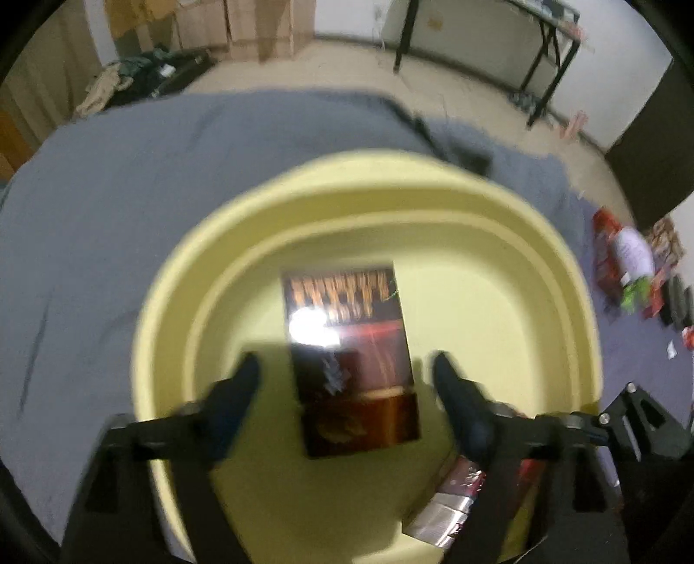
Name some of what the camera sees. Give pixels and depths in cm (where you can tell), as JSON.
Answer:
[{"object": "dark brown pack", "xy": [347, 347]}, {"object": "pale yellow basin", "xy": [434, 182], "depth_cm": 12.1}, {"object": "grey cloth", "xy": [130, 174], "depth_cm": 15.4}]

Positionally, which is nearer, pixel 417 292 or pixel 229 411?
pixel 229 411

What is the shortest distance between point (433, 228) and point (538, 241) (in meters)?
0.068

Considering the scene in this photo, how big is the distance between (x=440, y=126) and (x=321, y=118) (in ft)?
0.308

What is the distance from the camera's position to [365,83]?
94.8 cm

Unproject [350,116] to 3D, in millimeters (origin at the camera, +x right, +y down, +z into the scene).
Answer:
(4, -136, 185)

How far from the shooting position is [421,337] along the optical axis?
0.133 metres

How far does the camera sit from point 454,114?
0.931 meters

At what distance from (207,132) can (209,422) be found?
215mm

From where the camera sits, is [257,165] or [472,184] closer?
[472,184]

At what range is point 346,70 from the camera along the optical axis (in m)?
0.984

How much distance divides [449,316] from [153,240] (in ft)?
0.616

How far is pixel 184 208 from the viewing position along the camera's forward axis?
0.150 meters

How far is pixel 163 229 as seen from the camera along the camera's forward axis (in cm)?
14.3

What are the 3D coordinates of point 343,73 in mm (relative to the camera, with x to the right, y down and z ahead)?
(-9, -1007, 973)

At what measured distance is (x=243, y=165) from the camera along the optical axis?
0.164 m

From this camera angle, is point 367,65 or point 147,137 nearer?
point 147,137

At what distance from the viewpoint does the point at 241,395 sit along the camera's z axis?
0.081 meters
